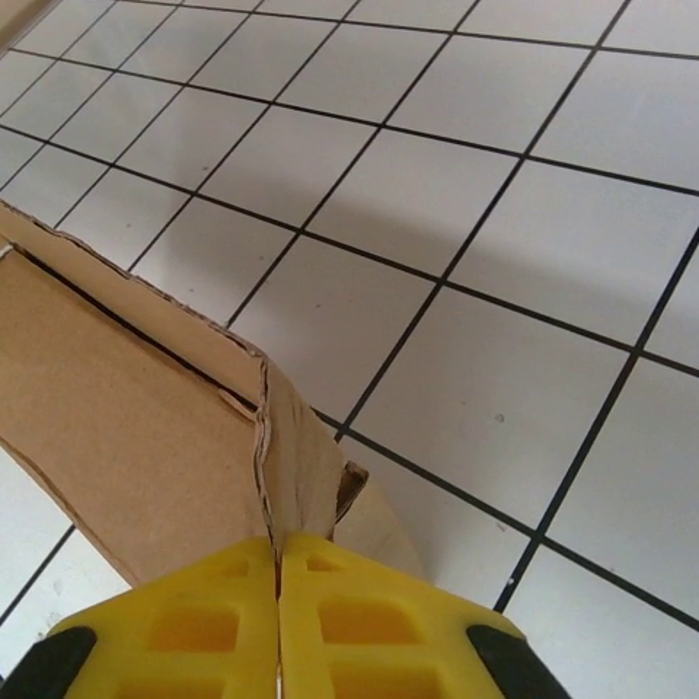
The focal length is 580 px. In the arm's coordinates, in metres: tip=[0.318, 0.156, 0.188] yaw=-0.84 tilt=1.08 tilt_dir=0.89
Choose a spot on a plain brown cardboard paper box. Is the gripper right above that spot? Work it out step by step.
Plain brown cardboard paper box: at (163, 430)
Going straight down, the gripper lands at: (402, 671)
Gap right in the image ≈ -0.032 m
Gap up in the image ≈ 0.038 m
Image right, in the arm's axes = (cos(yaw), sin(yaw)) = (cos(-0.84), sin(-0.84)) = (0.667, -0.745)
Image up, in the arm's axes = (-sin(yaw), cos(yaw)) = (0.745, 0.667)
Move = gap right × image right + gap up × image up = -0.032 × (0.667, -0.745) + 0.038 × (0.745, 0.667) = (0.007, 0.049) m
New position = tip + move = (0.318, 0.156) + (0.007, 0.049) = (0.325, 0.205) m
Length of the move = √(0.007² + 0.049²) = 0.049 m
Lined up (within 0.02 m)? 0.049 ≥ 0.02, so no
